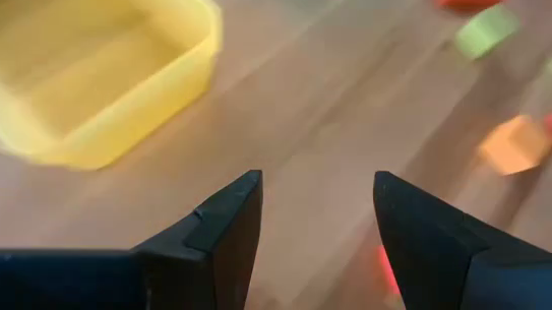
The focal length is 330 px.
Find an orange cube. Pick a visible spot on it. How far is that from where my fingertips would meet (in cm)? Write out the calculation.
Where the fingertips would meet: at (324, 187), depth ≈ 11.0 cm
Orange cube: at (516, 146), depth ≈ 24.0 cm
Forward = object depth − fingertip depth = 24.0 − 11.0 = 13.0 cm
Right of the fingertips ≈ 15.4 cm
Down from the fingertips ≈ -0.7 cm
Straight-line distance = √(forward² + right² + down²) = √(13.0² + 15.4² + (-0.7)²) = 20.2 cm
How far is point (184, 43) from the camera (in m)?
0.255
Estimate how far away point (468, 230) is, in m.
0.068
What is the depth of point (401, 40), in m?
0.294
